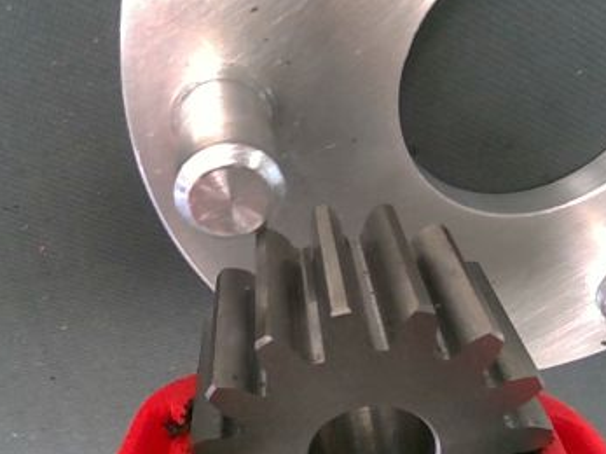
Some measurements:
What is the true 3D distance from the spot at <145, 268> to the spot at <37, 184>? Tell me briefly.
Around 0.026 meters.
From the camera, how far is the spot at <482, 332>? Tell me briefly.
I'd say 0.071 meters.
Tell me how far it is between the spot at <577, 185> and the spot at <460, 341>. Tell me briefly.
~0.073 meters
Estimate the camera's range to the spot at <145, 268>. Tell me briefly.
Close to 0.132 meters.
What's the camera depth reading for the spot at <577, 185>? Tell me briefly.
Somewhere near 0.132 meters.
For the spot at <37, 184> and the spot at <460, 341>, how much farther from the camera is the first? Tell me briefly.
Approximately 0.047 meters.
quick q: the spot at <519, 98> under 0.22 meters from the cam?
Yes.
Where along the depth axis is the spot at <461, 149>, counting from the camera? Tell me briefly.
0.127 meters or so.
